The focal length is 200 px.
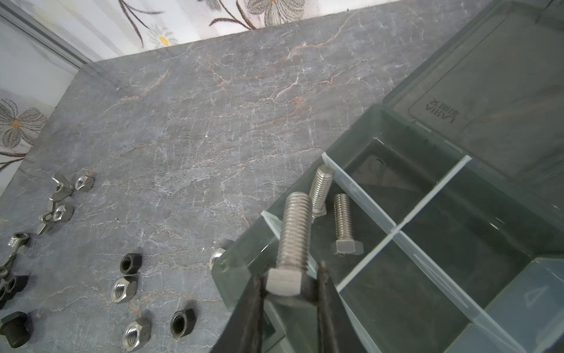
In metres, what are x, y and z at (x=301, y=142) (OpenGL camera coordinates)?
(0.015, 0.030, -0.237)

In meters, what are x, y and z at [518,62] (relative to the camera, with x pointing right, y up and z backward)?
(0.219, 0.095, -0.189)

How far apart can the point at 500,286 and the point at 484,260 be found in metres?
0.017

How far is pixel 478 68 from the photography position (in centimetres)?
19.9

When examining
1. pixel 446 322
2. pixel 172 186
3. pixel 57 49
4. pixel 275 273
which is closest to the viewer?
pixel 275 273

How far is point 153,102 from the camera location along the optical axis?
0.365 meters

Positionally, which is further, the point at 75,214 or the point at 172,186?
the point at 75,214

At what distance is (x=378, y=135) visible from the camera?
201mm

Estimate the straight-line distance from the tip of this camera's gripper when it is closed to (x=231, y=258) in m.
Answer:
0.097

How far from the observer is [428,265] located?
0.415ft

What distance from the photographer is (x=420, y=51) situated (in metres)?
0.229

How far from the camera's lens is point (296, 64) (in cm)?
28.3

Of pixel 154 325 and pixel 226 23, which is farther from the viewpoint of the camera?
pixel 226 23

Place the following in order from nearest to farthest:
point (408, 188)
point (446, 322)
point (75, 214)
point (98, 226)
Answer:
point (446, 322) < point (408, 188) < point (98, 226) < point (75, 214)

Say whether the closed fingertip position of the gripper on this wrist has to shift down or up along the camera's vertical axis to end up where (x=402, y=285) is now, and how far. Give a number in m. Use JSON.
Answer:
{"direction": "down", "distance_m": 0.035}

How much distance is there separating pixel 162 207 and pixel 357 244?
25.4 centimetres

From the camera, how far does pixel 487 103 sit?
185 millimetres

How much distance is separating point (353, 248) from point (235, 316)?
0.372ft

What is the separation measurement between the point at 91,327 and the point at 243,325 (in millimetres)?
321

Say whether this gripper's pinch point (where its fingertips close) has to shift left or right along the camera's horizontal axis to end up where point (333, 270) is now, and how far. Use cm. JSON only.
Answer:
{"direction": "right", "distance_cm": 4.0}

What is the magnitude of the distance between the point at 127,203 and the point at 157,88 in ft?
0.684

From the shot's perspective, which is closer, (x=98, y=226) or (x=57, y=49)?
(x=98, y=226)

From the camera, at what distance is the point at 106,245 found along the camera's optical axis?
0.281m

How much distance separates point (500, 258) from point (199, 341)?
0.875 feet

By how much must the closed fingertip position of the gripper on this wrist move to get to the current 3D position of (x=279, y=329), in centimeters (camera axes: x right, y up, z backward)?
(-0.7, -8.2, -8.1)

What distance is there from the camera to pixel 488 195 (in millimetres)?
137

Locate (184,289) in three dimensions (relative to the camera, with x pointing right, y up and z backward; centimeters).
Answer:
(-11.6, -12.4, -22.0)
